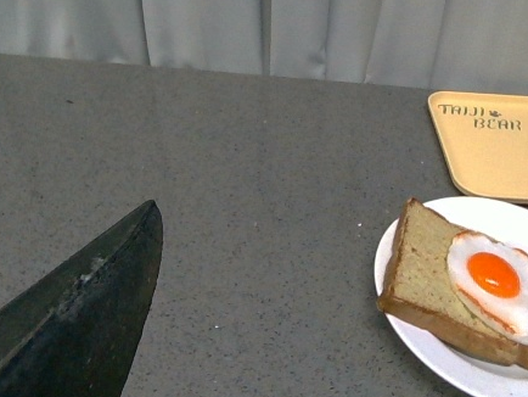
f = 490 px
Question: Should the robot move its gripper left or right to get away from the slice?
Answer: Left

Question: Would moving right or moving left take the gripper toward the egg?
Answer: Right

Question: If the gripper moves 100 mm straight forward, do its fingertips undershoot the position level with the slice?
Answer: Yes

